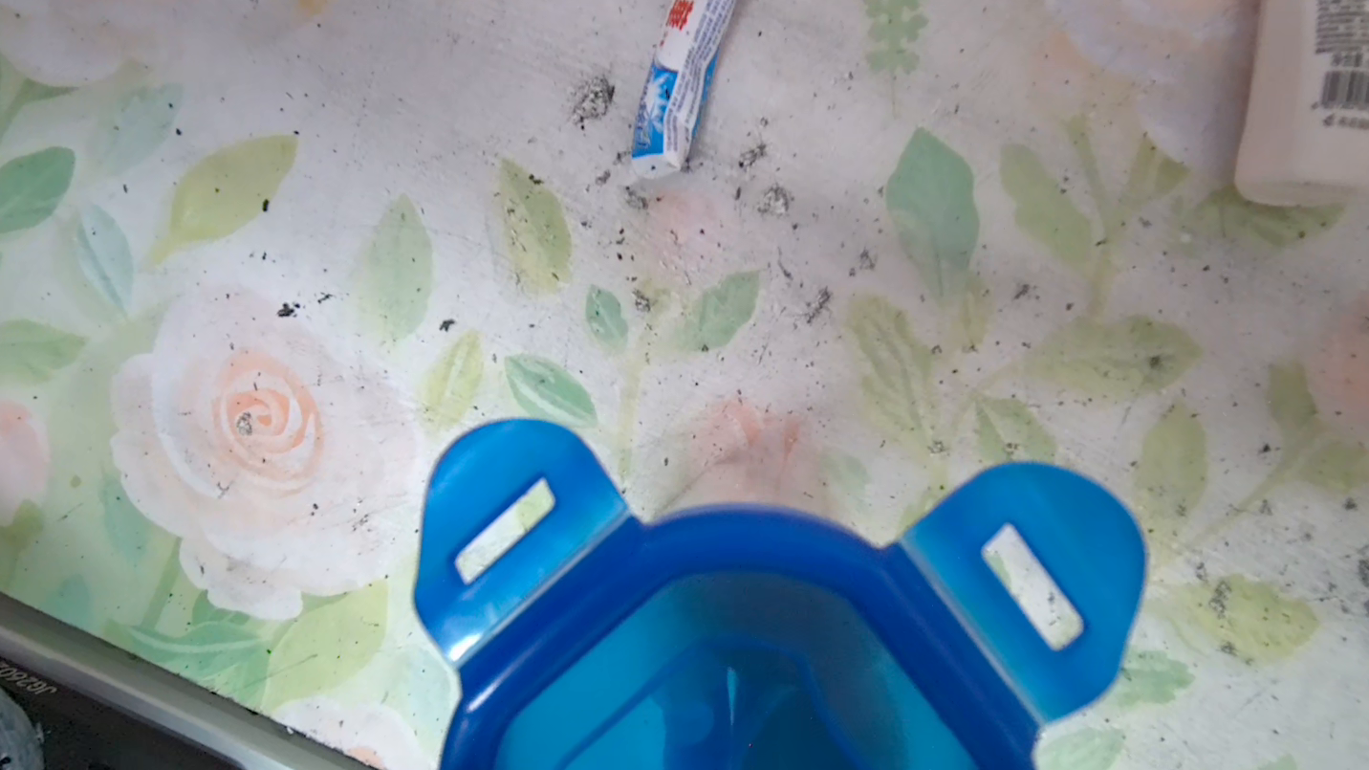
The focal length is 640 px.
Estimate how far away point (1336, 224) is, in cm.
22.3
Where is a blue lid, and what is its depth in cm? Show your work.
Location: (727, 607)
Endpoints: (455, 709), (1075, 709)
Apparent span = 1075 - 455 = 620 px
True span: about 8.8 cm
Distance = focal length * true span / apparent span = 640 * 8.8 / 620 = 9.1 cm
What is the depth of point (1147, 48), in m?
0.22
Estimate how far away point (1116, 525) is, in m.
0.09
